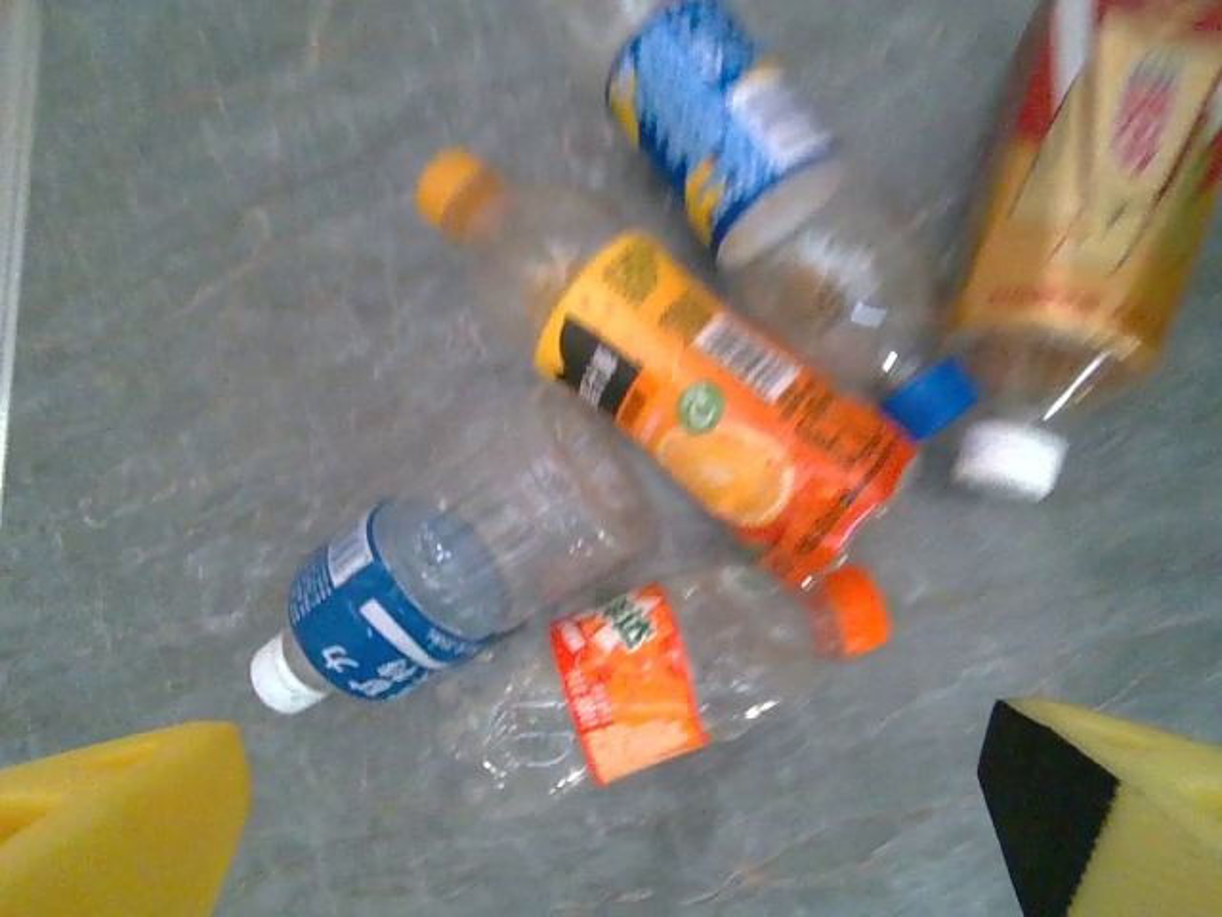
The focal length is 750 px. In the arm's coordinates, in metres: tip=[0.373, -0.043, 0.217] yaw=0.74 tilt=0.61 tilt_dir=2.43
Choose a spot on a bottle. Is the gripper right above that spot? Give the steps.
Bottle: at (527, 511)
Going straight down, the gripper lands at: (658, 638)
Gap right in the picture ~ -0.039 m
Gap up in the picture ~ 0.041 m
Picture right, in the arm's axes = (cos(yaw), sin(yaw)) = (cos(0.74), sin(0.74)) = (0.738, 0.674)
Picture up, in the arm's axes = (-sin(yaw), cos(yaw)) = (-0.674, 0.738)
Move = gap right * picture right + gap up * picture up = -0.039 * (0.738, 0.674) + 0.041 * (-0.674, 0.738) = (-0.056, 0.004) m
Goal = tip + move = (0.373, -0.043) + (-0.056, 0.004) = (0.317, -0.039) m
Distance to move = sqrt((-0.056)**2 + 0.004**2) = 0.056 m
Lined up (within 0.02 m)? 0.056 >= 0.02, so no
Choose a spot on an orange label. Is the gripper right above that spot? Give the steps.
Orange label: at (621, 658)
Going straight down, the gripper lands at: (658, 638)
Gap right in the picture ~ -0.012 m
Gap up in the picture ~ -0.005 m
Picture right, in the arm's axes = (cos(yaw), sin(yaw)) = (cos(0.74), sin(0.74)) = (0.738, 0.674)
Picture up, in the arm's axes = (-sin(yaw), cos(yaw)) = (-0.674, 0.738)
Move = gap right * picture right + gap up * picture up = -0.012 * (0.738, 0.674) + (-0.005) * (-0.674, 0.738) = (-0.005, -0.012) m
Goal = tip + move = (0.373, -0.043) + (-0.005, -0.012) = (0.368, -0.055) m
Distance to move = sqrt((-0.005)**2 + (-0.012)**2) = 0.013 m
Lined up (within 0.02 m)? 0.013 < 0.02, so yes
